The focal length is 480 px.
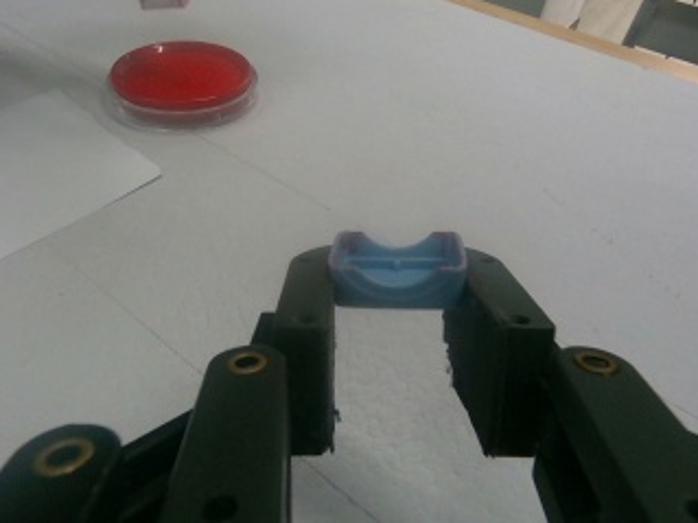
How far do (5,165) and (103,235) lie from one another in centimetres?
7.2

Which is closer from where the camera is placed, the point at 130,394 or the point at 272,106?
the point at 130,394

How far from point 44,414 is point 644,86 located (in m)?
0.396

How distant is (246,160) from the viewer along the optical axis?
23.4 cm

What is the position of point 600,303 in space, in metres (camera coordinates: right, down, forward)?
(0.101, 0.017, 0.190)

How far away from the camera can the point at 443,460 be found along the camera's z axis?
141mm

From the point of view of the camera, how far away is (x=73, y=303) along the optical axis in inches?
6.60

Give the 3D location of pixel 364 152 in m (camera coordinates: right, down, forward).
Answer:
(0.008, -0.057, 0.248)

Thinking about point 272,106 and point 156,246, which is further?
point 272,106

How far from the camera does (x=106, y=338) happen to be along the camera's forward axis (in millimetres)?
159

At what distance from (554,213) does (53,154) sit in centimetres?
24.0

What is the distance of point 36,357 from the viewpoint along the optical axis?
15.2 cm

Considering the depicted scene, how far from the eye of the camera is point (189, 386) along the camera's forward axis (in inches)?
5.91

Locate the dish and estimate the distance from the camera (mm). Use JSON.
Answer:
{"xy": [182, 73], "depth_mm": 262}

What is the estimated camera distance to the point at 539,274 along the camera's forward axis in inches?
7.83

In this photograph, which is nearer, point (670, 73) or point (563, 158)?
point (563, 158)

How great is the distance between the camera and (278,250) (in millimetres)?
195

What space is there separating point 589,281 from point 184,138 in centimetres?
20.2
